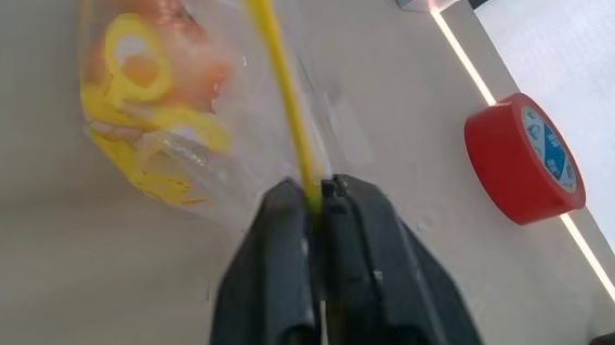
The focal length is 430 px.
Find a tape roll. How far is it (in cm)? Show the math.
Position in the image: (524, 166)
Endpoints: (493, 105), (550, 215)
Apparent size = sqrt((550 - 493)^2 + (215 - 105)^2) = 124 px
True size ≈ 10.0 cm
Distance from the camera = focal length * true size / apparent size = 430 * 10.0 / 124 = 34.7 cm
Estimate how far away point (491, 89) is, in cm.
46.7
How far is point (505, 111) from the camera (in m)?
0.354
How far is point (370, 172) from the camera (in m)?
0.259
